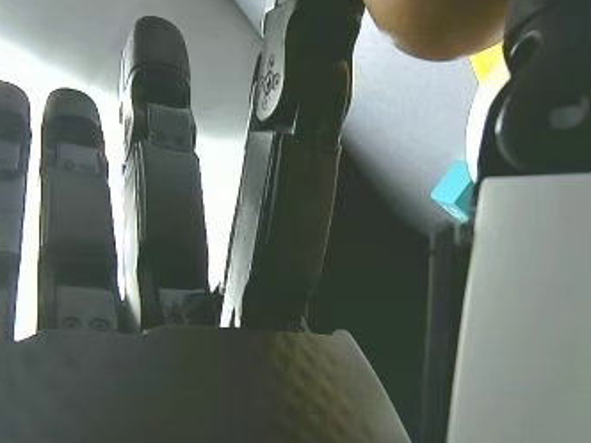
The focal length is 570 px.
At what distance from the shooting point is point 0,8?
1.061ft

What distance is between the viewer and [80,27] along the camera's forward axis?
0.358 metres

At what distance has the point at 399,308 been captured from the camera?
738mm

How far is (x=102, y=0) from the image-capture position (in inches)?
14.20

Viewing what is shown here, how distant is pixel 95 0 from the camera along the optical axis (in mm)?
358

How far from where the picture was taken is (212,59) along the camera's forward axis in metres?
0.441
